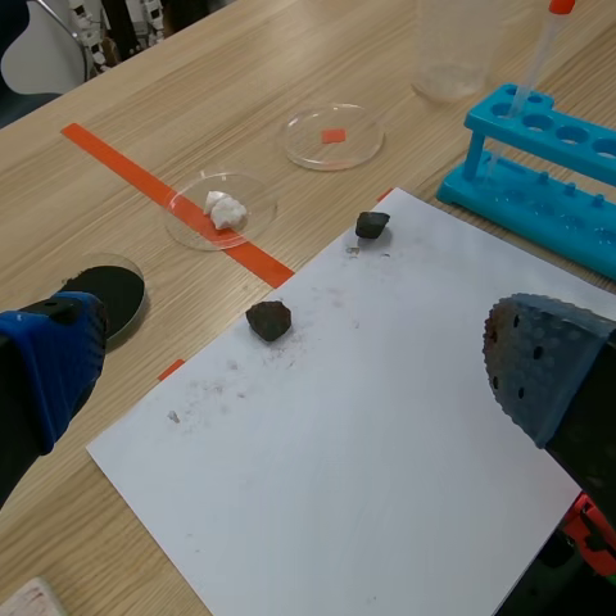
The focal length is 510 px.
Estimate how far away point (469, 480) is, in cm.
26.0
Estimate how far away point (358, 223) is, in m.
0.362
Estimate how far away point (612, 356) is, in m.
0.078
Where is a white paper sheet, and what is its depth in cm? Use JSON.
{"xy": [375, 438], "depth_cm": 28.0}
